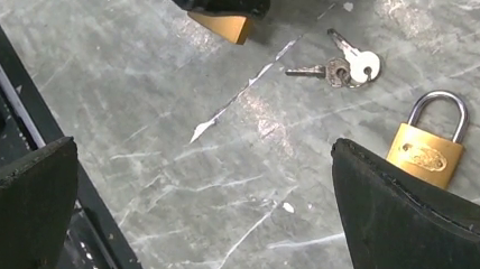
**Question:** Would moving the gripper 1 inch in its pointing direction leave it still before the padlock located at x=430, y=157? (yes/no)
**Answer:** Yes.

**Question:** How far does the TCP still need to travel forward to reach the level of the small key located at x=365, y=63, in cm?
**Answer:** 11.7 centimeters.

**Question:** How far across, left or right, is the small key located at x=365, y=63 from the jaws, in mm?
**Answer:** Right: 98 millimeters.

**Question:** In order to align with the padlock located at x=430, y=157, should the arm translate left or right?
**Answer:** Right.

